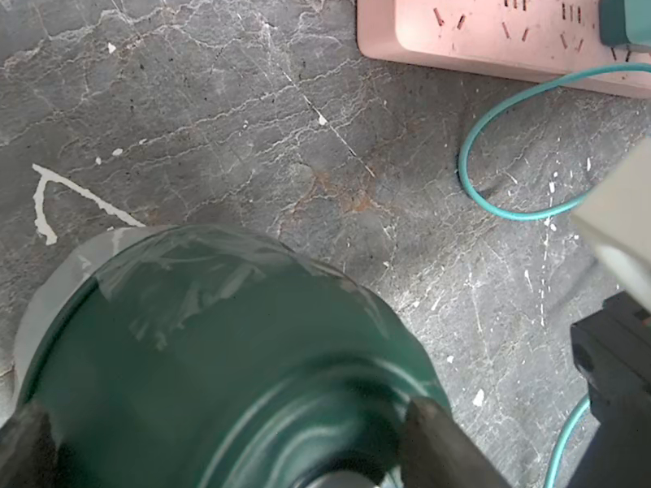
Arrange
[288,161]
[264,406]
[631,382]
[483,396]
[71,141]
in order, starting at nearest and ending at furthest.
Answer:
[264,406] → [631,382] → [71,141] → [288,161] → [483,396]

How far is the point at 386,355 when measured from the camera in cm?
10.5

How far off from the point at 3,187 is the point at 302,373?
0.123 meters

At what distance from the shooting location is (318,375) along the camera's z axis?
9.3 centimetres

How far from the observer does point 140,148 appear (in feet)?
0.602

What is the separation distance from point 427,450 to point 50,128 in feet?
0.461

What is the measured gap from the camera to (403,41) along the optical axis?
21.9cm

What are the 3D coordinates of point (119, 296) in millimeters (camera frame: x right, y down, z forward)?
(-41, 10, 105)

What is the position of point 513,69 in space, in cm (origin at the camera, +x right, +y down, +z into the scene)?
(8.5, -7.7, 26.3)

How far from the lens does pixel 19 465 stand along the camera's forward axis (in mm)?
82

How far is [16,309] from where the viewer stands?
165 millimetres

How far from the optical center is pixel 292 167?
0.732ft

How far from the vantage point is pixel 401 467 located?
4.25 inches

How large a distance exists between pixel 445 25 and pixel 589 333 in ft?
0.421

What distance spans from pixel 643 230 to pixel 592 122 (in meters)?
0.270

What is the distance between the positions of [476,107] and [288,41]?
114mm

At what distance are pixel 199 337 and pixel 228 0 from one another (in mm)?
148

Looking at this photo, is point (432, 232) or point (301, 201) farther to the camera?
point (432, 232)

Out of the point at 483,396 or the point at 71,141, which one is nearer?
the point at 71,141

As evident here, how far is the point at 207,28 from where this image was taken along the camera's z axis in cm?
19.4

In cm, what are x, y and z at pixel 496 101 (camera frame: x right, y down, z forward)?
(8.5, -7.1, 29.5)

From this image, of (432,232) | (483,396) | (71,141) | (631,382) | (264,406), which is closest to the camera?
(264,406)

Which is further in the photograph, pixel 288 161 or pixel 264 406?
pixel 288 161
